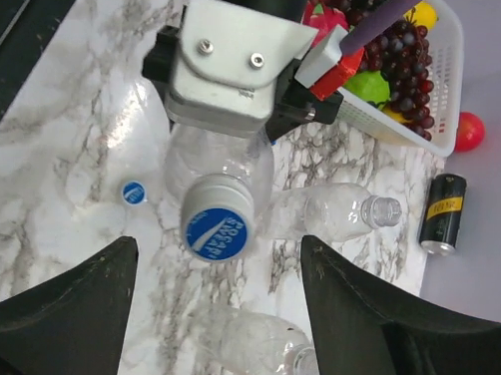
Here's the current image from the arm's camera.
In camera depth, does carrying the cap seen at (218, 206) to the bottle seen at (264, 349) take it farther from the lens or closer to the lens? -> Farther.
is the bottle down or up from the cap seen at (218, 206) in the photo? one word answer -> Down.
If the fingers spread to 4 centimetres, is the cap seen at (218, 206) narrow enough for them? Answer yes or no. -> Yes.
